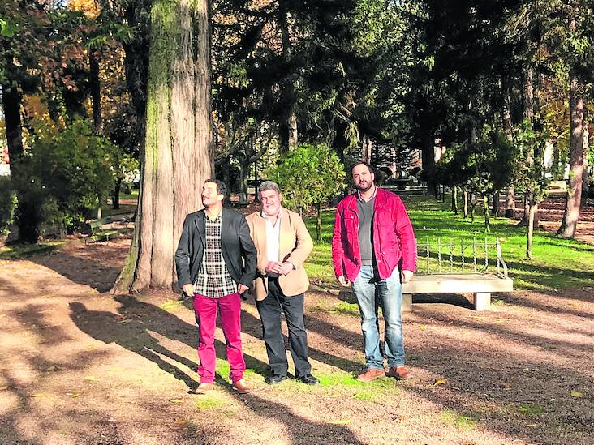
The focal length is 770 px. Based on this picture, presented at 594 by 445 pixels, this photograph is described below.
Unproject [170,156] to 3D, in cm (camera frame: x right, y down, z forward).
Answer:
(-191, -101, 1169)

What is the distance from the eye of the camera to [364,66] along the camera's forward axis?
34.3m

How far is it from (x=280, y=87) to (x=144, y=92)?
9110 mm

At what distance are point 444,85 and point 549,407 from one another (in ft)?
106

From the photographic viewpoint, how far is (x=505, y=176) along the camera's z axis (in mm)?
16981

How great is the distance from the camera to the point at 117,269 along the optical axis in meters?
15.6

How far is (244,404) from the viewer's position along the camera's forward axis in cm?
619

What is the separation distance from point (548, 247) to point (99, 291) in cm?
1084

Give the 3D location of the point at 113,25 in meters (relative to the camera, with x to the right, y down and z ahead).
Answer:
(-3.86, -4.14, 16.22)

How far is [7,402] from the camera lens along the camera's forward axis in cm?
638

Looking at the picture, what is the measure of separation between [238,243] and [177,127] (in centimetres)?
570

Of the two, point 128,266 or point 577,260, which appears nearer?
point 128,266

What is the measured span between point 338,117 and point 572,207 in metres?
16.4

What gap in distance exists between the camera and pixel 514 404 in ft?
20.3

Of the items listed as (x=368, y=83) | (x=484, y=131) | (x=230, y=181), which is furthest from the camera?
(x=230, y=181)

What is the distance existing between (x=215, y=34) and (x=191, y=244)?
2826cm

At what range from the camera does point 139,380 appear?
7.02m

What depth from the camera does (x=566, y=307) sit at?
10790mm

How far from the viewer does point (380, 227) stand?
21.2 feet

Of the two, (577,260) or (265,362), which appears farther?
(577,260)

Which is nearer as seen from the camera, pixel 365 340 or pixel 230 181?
pixel 365 340

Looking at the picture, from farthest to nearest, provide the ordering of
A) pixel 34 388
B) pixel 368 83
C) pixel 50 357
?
pixel 368 83
pixel 50 357
pixel 34 388

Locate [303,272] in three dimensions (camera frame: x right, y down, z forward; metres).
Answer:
(0.06, 0.43, 6.66)
